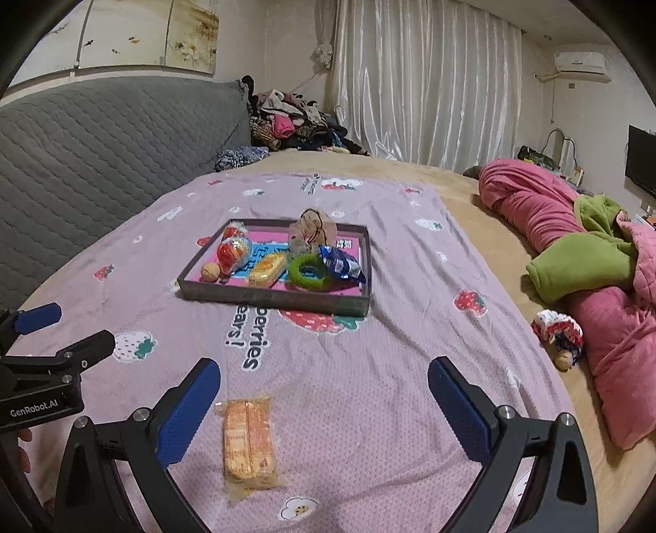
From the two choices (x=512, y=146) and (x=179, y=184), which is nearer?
(x=179, y=184)

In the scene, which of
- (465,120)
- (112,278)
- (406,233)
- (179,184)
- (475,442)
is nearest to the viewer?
(475,442)

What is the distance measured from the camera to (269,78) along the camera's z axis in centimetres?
196.4

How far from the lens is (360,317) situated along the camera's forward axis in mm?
351

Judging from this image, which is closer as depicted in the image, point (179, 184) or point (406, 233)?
point (406, 233)

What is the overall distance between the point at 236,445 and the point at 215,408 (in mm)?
66

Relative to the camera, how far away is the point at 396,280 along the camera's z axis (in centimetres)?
41.1

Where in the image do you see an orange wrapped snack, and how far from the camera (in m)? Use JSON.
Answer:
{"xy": [248, 440], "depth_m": 0.172}

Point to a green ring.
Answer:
[309,271]

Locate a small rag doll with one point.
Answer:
(559, 332)

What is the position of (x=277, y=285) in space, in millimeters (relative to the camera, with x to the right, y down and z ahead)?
(-76, -2, 396)

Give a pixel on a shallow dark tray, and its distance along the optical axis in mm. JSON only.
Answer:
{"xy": [270, 295], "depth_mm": 350}

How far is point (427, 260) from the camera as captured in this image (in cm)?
46.4

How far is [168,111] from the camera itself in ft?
2.450

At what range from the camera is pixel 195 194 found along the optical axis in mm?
729

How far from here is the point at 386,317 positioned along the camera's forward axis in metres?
0.339

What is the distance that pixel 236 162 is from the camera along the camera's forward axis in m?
1.170

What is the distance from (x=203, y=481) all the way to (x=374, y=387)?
0.650 ft

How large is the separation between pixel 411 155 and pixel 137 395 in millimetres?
2771

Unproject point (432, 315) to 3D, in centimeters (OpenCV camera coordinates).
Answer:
(15.6, 4.2, 34.4)

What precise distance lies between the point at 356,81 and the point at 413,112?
2.146ft
